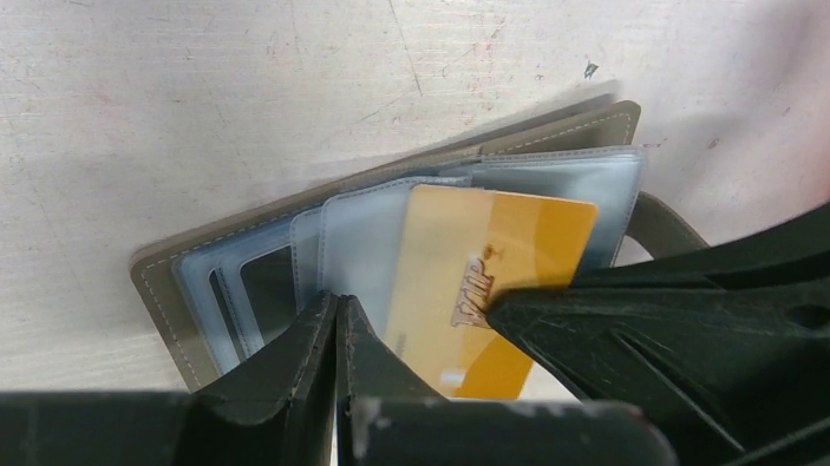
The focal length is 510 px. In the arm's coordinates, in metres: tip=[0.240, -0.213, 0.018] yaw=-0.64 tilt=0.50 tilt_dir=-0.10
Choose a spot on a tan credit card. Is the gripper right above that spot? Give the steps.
Tan credit card: pixel (490, 241)
Going straight down, the gripper lands at: (319, 276)
Error right in the picture ≈ 0.047 m
Error up in the picture ≈ 0.012 m
Picture right, in the arm's axes = (cos(yaw), sin(yaw)) = (cos(-0.64), sin(-0.64)) = (0.802, -0.597)
Picture up, in the arm's axes = (-sin(yaw), cos(yaw)) = (0.597, 0.802)
Move = error right × picture right + error up × picture up = 0.047 × (0.802, -0.597) + 0.012 × (0.597, 0.802) = (0.045, -0.018) m
New position = tip + move = (0.240, -0.213) + (0.045, -0.018) = (0.285, -0.231) m
Distance to move = √(0.045² + (-0.018)²) = 0.048 m
Lined up (within 0.02 m)? 0.048 ≥ 0.02, so no
